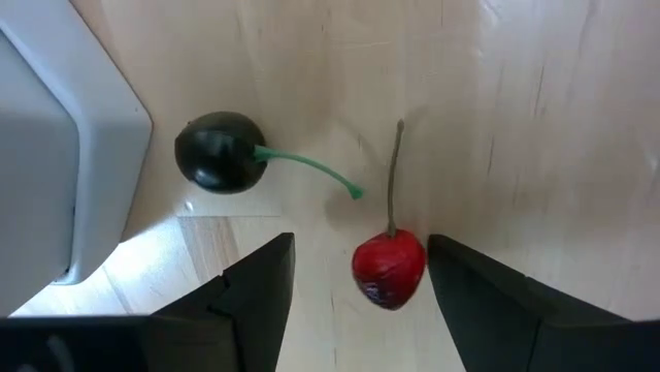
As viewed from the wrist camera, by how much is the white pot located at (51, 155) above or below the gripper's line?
up by 1.3 inches

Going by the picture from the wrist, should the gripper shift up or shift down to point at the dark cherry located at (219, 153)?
up

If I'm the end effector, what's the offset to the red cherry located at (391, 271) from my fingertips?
right by 0.3 inches; down by 0.2 inches; back by 0.3 inches

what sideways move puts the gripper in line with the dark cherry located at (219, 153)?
left by 1.7 inches

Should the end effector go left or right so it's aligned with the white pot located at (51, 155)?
left

